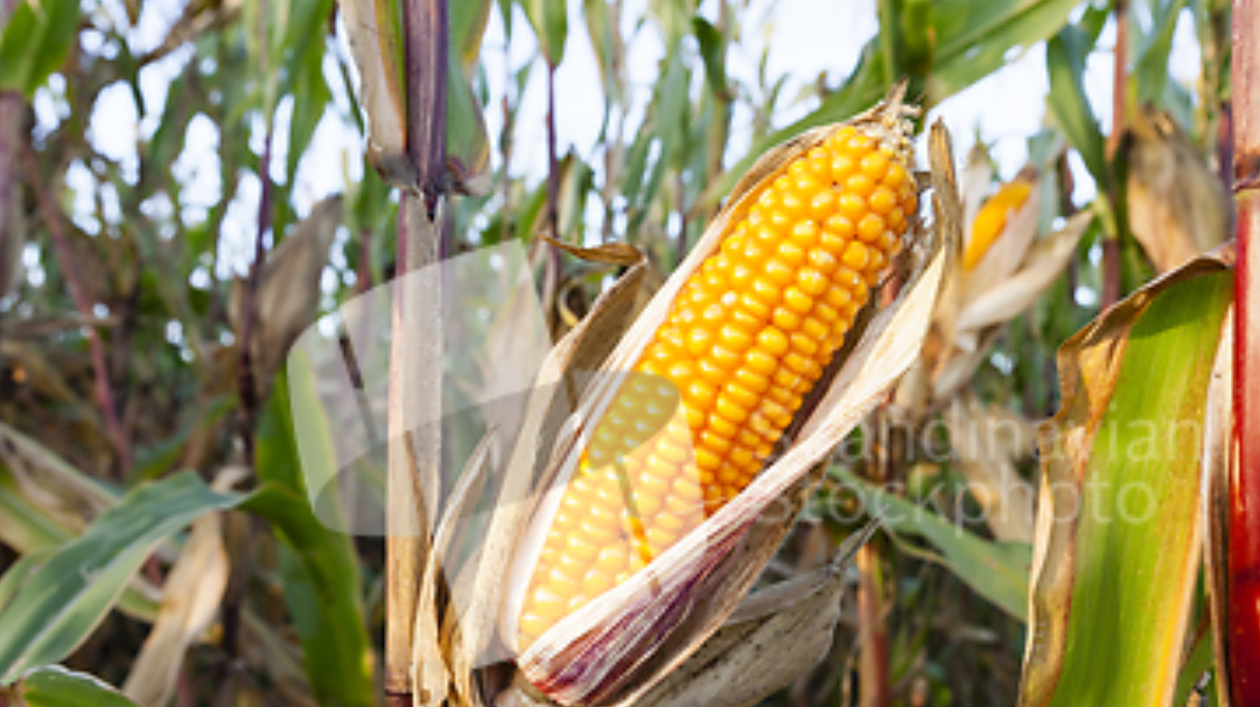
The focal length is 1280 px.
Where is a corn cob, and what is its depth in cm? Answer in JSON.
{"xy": [726, 365], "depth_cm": 35.0}
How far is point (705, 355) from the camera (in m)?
0.352
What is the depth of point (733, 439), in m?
0.356
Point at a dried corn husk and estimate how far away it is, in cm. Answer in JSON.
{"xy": [715, 677], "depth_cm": 37.5}
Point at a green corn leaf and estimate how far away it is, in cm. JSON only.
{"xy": [1100, 617], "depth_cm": 37.2}
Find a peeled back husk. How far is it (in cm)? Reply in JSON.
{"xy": [754, 512], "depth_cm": 34.4}
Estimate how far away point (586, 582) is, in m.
0.346
